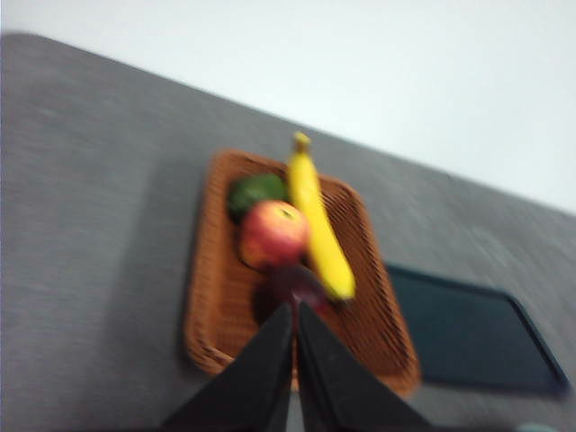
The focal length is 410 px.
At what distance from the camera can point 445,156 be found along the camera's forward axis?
34.49 inches

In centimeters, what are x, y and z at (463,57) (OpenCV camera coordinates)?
(30.5, -28.8, 74.2)

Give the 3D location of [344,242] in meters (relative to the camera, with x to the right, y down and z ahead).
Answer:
(0.059, 0.031, 0.487)

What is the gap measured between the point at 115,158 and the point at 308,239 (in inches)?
10.03

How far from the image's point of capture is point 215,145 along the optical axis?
0.600 m

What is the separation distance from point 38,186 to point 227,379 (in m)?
0.411

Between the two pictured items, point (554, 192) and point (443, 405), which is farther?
point (554, 192)

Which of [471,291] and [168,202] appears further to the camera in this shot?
[471,291]

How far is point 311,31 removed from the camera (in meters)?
0.682

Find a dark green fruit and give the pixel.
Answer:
[256,191]

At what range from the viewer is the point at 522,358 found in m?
0.512

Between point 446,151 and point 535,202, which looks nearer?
point 446,151

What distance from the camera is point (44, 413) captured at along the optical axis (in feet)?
0.881

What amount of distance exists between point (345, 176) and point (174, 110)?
29.4 centimetres

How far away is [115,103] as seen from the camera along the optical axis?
22.64 inches

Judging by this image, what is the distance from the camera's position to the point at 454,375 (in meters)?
0.441

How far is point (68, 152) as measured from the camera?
0.462 metres

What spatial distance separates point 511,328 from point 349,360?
0.553 metres
